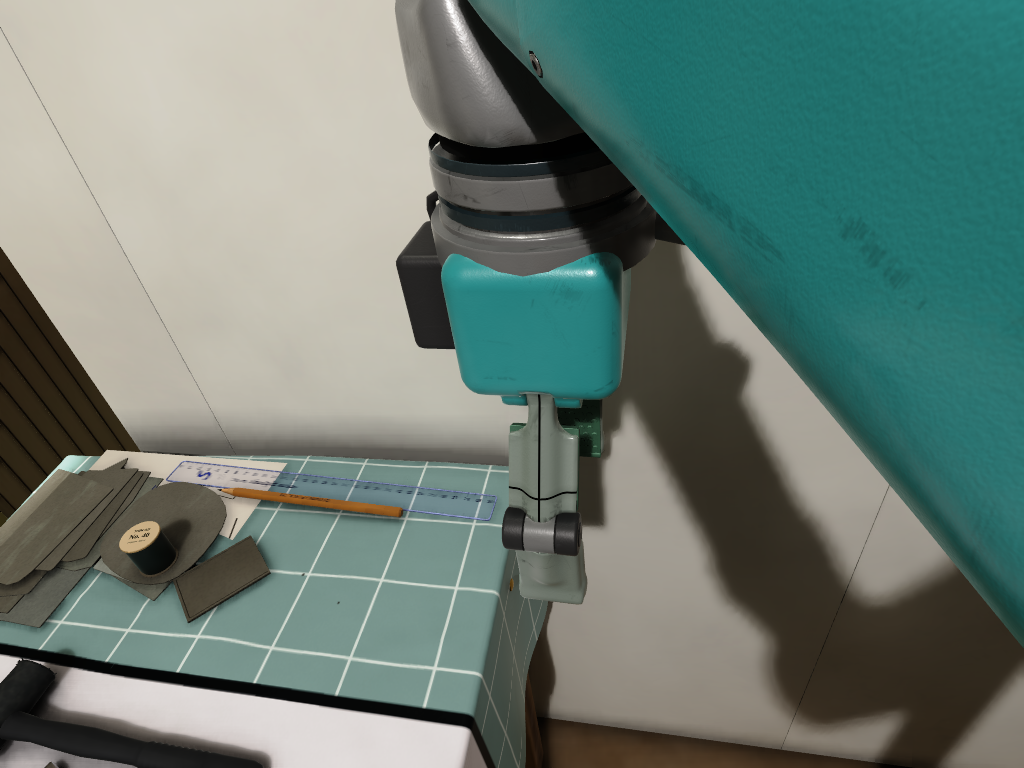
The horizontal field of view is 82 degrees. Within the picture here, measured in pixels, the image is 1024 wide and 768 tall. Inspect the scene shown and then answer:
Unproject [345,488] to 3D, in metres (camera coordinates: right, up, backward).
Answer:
(-0.143, -0.090, -0.510)

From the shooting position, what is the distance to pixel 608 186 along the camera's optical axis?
15.3 cm

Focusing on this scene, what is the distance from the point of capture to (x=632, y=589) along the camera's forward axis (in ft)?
2.066

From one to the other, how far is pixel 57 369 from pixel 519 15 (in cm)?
137.3

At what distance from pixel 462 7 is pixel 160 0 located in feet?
1.068

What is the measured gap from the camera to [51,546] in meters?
0.482

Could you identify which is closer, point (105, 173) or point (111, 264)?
point (105, 173)

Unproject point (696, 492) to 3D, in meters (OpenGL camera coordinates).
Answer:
(0.163, -0.096, -0.523)

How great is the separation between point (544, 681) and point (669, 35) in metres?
0.853

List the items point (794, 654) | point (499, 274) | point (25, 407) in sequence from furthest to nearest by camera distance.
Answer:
point (25, 407) → point (794, 654) → point (499, 274)

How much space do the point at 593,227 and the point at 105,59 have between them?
15.28 inches

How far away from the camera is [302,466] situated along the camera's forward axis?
537 mm

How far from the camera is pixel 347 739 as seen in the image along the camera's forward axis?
1.139 feet

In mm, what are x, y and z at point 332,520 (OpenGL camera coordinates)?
(-146, -111, -483)

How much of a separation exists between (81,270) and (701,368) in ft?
1.649

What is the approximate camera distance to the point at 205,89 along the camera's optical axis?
37.5 cm

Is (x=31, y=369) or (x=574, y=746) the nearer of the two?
(x=574, y=746)

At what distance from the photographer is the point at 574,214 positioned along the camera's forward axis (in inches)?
6.07

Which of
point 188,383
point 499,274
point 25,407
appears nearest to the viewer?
point 499,274

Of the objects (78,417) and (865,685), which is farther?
(78,417)

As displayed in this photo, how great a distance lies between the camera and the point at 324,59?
351 millimetres

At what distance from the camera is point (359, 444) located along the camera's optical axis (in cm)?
56.0

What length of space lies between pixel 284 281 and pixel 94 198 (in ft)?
0.486
